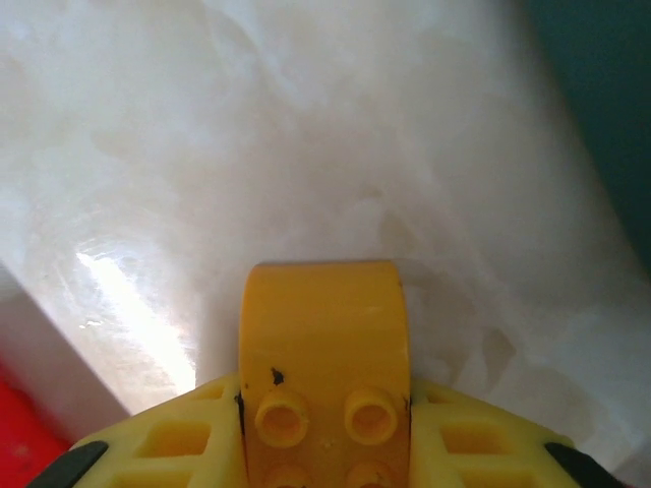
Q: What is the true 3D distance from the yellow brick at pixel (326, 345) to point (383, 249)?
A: 0.027 m.
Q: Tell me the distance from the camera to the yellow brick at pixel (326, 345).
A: 0.072 m.
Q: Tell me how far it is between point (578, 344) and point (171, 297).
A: 0.095 m.
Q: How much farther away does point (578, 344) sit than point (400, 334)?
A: 0.021 m.
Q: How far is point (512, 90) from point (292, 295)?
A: 0.062 m.
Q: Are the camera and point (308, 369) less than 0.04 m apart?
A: No.
